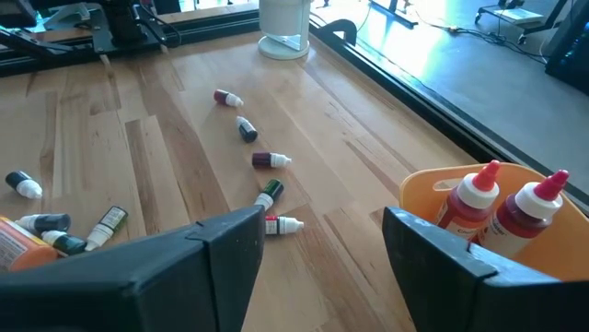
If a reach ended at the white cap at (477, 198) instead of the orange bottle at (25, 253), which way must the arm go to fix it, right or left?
left
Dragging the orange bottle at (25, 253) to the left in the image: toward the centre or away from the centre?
away from the centre
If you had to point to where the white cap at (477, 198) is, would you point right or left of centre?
right
